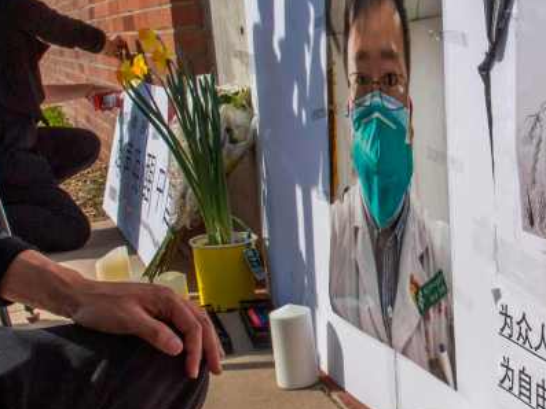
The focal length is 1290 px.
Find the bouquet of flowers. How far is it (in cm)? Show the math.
Location: (190, 133)
Opposite edges: (154, 32), (223, 243)
Apparent size = √((223 - 154)² + (243 - 32)²) = 222 px
Real size ≈ 32.0 cm
Distance from the camera = focal length · real size / apparent size = 1290 · 32.0 / 222 = 185.9 cm
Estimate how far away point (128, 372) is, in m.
1.004
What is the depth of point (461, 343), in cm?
123.5
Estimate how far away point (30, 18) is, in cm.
216.1
